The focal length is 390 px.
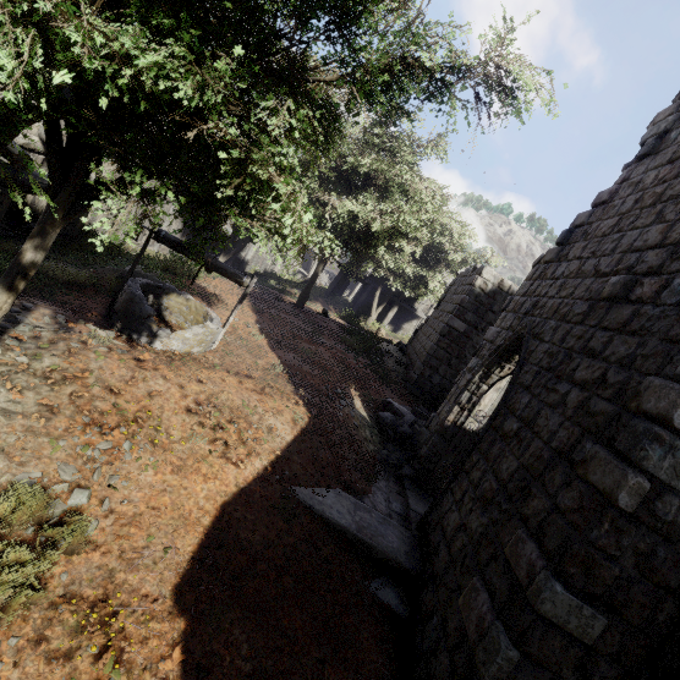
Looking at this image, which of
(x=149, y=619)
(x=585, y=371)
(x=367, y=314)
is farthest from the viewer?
(x=367, y=314)

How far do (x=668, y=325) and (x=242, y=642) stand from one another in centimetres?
539

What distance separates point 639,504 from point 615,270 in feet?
11.5

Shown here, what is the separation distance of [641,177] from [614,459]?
210 inches

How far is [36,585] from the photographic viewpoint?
11.4 ft

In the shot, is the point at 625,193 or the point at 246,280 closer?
the point at 625,193

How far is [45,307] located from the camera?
6.96 metres

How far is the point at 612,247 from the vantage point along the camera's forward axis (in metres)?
5.95

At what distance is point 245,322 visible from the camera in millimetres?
11525

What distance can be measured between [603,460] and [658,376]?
1.00 meters

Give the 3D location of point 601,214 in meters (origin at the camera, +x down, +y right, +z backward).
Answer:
(-2.35, 4.89, -6.99)

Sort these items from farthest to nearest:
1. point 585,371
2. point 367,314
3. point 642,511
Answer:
point 367,314, point 585,371, point 642,511

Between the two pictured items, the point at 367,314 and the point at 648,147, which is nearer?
the point at 648,147

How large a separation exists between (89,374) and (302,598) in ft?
13.0

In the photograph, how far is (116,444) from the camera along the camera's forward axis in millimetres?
5099

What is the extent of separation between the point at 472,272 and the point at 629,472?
12.2 metres

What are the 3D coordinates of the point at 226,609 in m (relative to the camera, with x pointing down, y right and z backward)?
(2.74, -1.15, -4.19)

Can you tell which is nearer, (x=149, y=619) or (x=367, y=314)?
(x=149, y=619)

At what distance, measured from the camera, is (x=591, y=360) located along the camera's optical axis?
16.1 ft

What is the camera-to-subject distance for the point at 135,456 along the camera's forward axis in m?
5.08

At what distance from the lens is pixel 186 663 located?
3.70m

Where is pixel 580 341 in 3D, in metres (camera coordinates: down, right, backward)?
(0.02, 3.39, -5.35)

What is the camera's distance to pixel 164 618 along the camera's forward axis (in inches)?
152
